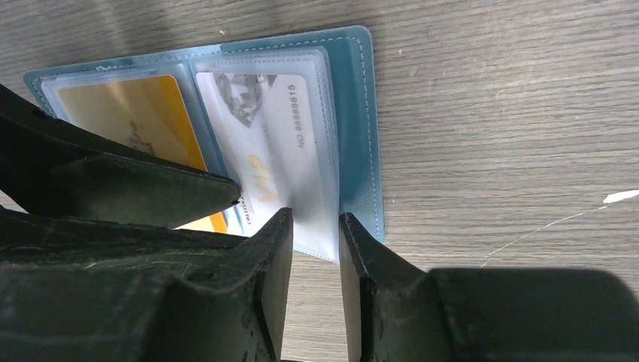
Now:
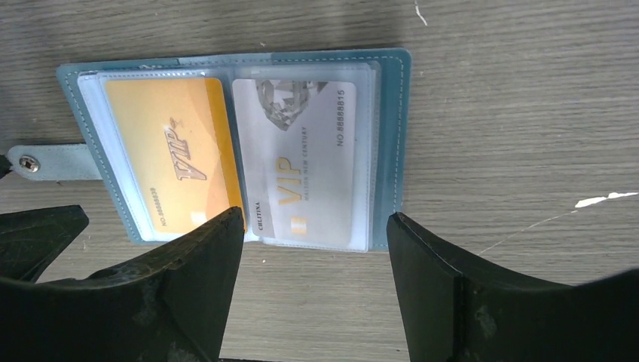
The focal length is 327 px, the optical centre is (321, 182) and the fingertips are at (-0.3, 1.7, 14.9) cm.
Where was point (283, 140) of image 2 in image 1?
[249, 137]
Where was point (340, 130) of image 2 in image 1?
[299, 130]
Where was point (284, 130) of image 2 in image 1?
[248, 126]
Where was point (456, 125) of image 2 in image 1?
[447, 110]
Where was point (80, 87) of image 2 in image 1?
[45, 93]
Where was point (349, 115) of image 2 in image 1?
[304, 112]
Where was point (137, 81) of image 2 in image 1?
[95, 85]
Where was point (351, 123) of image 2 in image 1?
[308, 121]
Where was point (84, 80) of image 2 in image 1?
[47, 86]
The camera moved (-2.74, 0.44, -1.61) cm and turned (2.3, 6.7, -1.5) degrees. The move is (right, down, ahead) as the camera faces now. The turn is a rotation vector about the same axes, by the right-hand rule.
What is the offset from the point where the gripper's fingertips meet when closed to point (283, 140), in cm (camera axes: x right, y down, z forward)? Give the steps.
Match in image 1: (249, 137)
Lens distortion: small
Corrected for the turn = (249, 137) rotated by (-2.3, -6.7, 1.5) degrees = (209, 147)
Disparity in x = 209 - 283 = -74 px
Pixels from centre = 209 - 321 = -112 px
Depth = (focal length * move right - pixels from centre * move ahead) / disparity = (327 * (-2.74) - (-112) * (-1.61)) / (-74) = (-895.98 - 180.32) / (-74) = -1076.3 / (-74) = 14.5 cm
Right of the camera = (x - centre x) * depth / focal length = (283 - 321) * 14.5 / 327 = -1.7 cm
Down from the camera = (y - centre y) * depth / focal length = (140 - 182) * 14.5 / 327 = -1.9 cm
From the fingertips = (right, down, depth) - fingertips = (-1.7, -1.9, 14.5) - (-0.3, 1.7, 14.9) = (-1.4, -3.6, -0.4) cm
Would closing now pinch that exact spot? no
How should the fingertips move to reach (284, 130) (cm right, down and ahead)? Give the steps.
Match in image 1: (248, 126)
Lens distortion: small
Corrected for the turn = (248, 126) rotated by (-2.3, -6.7, 1.5) degrees = (209, 135)
Disparity in x = 209 - 284 = -75 px
Pixels from centre = 209 - 321 = -112 px
Depth = (focal length * move right - pixels from centre * move ahead) / disparity = (327 * (-2.74) - (-112) * (-1.61)) / (-75) = (-895.98 - 180.32) / (-75) = -1076.3 / (-75) = 14.4 cm
Right of the camera = (x - centre x) * depth / focal length = (284 - 321) * 14.4 / 327 = -1.6 cm
Down from the camera = (y - centre y) * depth / focal length = (130 - 182) * 14.4 / 327 = -2.3 cm
From the fingertips = (right, down, depth) - fingertips = (-1.6, -2.3, 14.4) - (-0.3, 1.7, 14.9) = (-1.3, -4.0, -0.5) cm
Would closing now pinch that exact spot? no
